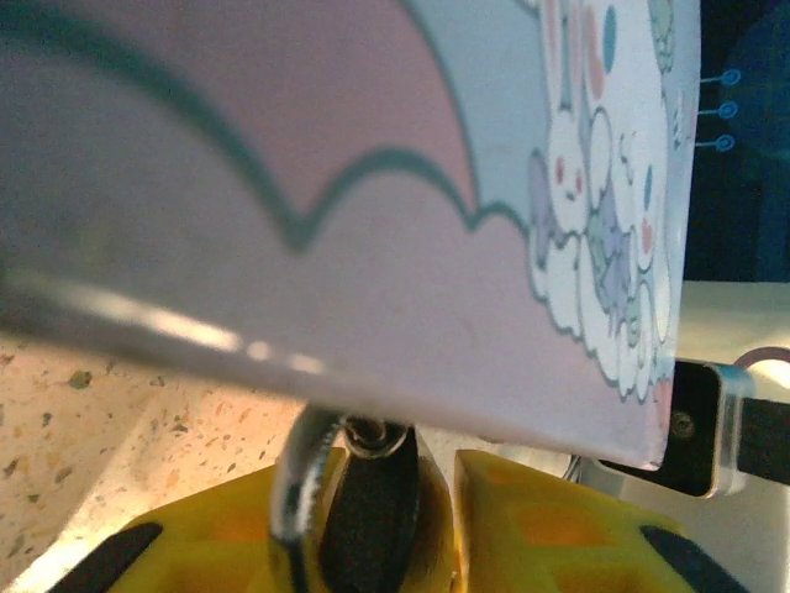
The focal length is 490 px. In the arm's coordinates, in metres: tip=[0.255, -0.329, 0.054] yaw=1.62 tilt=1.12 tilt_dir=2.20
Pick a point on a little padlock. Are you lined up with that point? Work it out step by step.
Little padlock: pixel (368, 517)
Spot straight below the gripper: (233, 445)
Error right in the image ≈ -0.021 m (as if seen from straight overhead; perspective puts the point's pixel right of the landing spot)
Error up in the image ≈ 0.000 m
Image right, in the arm's axes = (cos(yaw), sin(yaw)) = (cos(1.62), sin(1.62)) = (-0.049, 0.999)
Image up, in the arm's axes = (-sin(yaw), cos(yaw)) = (-0.999, -0.049)
Move = error right * image right + error up * image up = -0.021 * (-0.049, 0.999) + 0.000 * (-0.999, -0.049) = (0.001, -0.021) m
New position = tip + move = (0.255, -0.329) + (0.001, -0.021) = (0.256, -0.350) m
Distance to move = sqrt(0.001^2 + (-0.021)^2) = 0.021 m
Lined up (within 0.02 m)? 0.021 >= 0.02, so no
